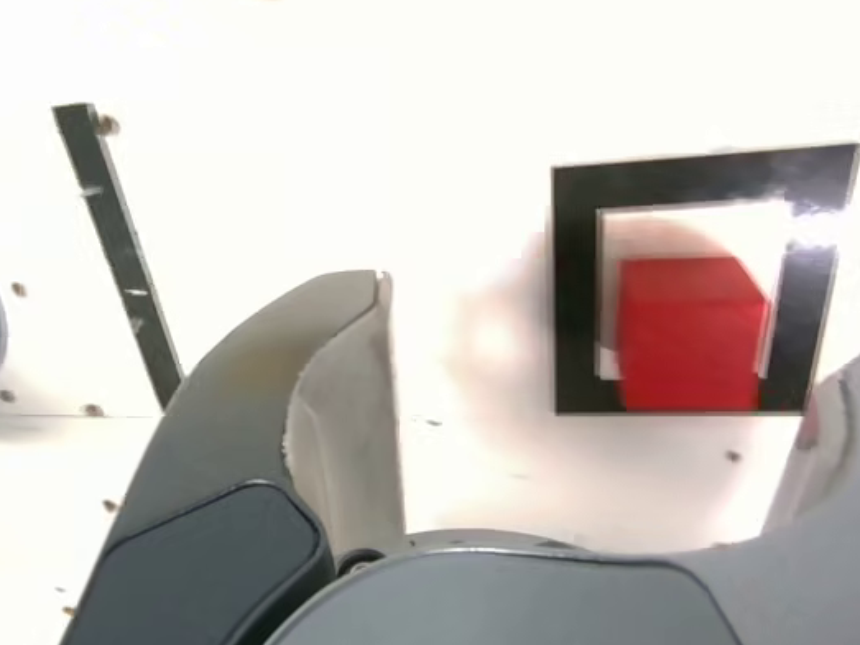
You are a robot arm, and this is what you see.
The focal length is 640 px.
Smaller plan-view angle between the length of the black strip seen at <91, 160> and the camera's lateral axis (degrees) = 83
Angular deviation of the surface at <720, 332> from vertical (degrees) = 87
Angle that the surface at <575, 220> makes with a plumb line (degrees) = 90
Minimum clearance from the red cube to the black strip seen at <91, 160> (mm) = 194
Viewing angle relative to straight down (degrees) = 29
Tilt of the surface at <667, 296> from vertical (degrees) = 2
